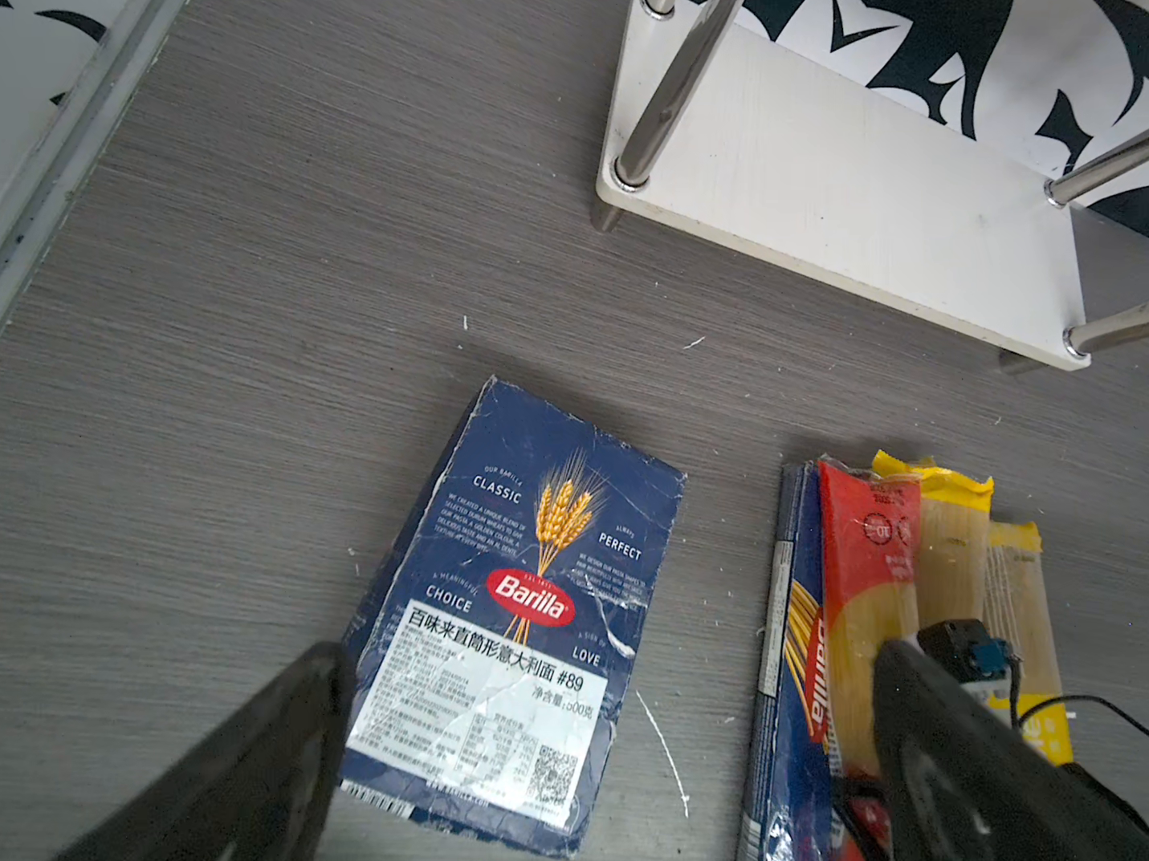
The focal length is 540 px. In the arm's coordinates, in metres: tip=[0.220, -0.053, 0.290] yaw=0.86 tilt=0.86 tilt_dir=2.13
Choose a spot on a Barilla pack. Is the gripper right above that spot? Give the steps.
Barilla pack: at (491, 638)
Spot straight below the gripper: (474, 610)
Offset right in the image ≈ 0.008 m
Offset up in the image ≈ -0.013 m
Image right, in the arm's axes = (cos(yaw), sin(yaw)) = (cos(0.86), sin(0.86)) = (0.652, 0.758)
Image up, in the arm's axes = (-sin(yaw), cos(yaw)) = (-0.758, 0.652)
Move = offset right × image right + offset up × image up = 0.008 × (0.652, 0.758) + (-0.013) × (-0.758, 0.652) = (0.015, -0.002) m
Target = tip + move = (0.220, -0.053) + (0.015, -0.002) = (0.235, -0.055) m
Distance to move = √(0.015² + (-0.002)²) = 0.015 m
Lined up (within 0.02 m)? 0.015 < 0.02, so yes
